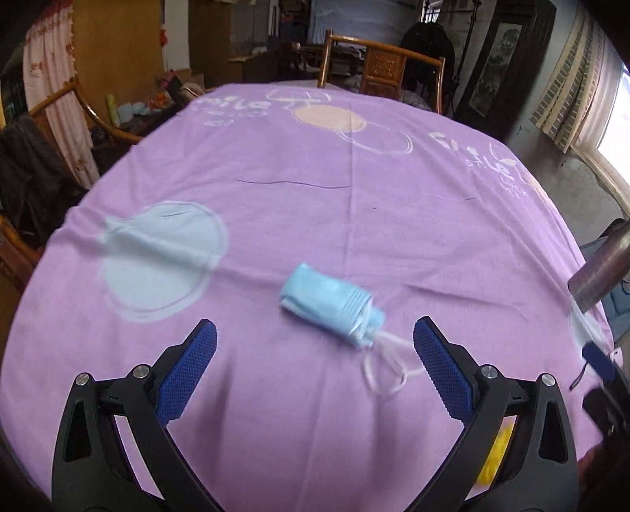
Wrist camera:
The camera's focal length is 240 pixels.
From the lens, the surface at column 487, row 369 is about 61 millimeters away.
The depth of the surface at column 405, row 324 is 184 millimeters.
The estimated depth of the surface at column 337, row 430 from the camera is 130 millimeters.
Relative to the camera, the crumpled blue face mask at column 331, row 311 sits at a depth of 155 millimeters.
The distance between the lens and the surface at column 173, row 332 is 157 millimeters.
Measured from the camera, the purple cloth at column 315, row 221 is 245 millimeters away.
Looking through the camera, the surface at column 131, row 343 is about 143 millimeters away.
